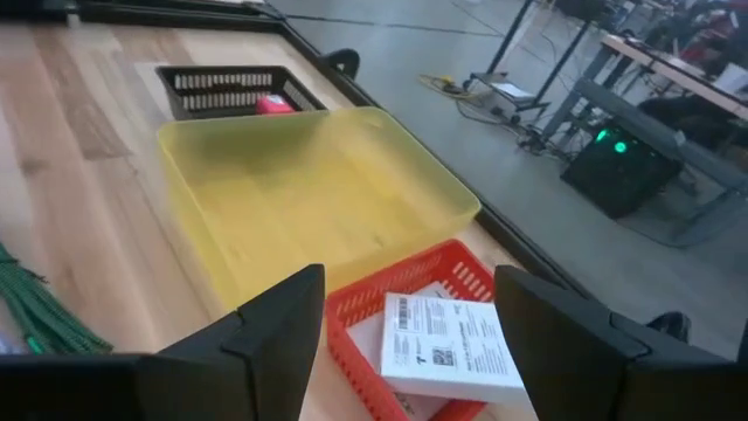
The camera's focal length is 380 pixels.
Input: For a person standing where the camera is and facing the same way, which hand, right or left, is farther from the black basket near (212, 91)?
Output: Right.
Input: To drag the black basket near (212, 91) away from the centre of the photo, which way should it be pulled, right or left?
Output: Left.
